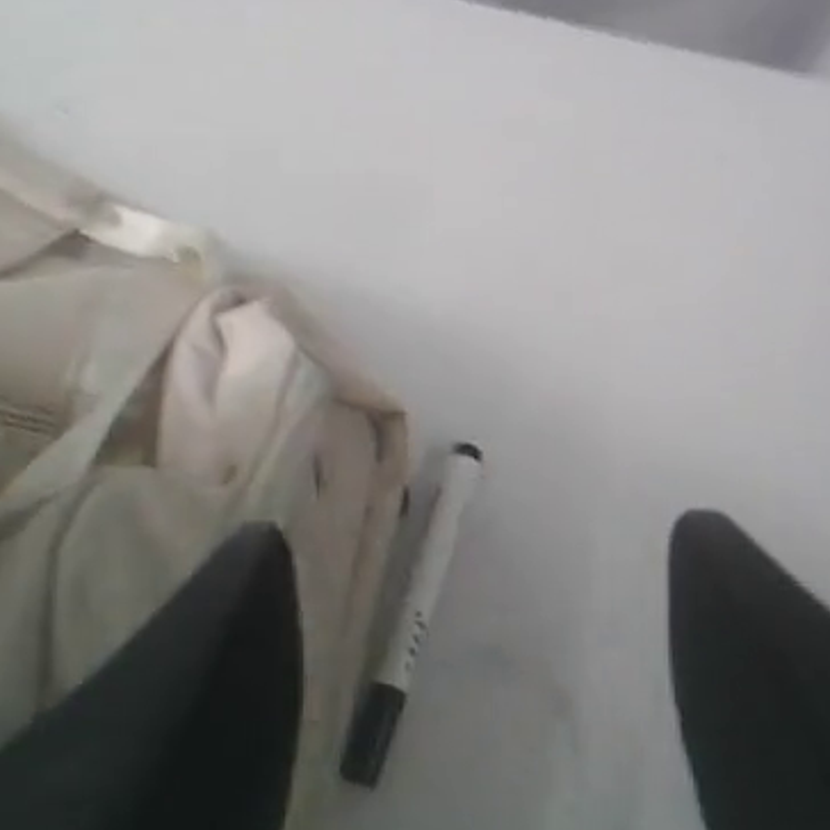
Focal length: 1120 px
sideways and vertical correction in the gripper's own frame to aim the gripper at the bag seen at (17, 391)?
16.7 cm to the left, 10.5 cm down
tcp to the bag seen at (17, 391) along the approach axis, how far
29.1 cm
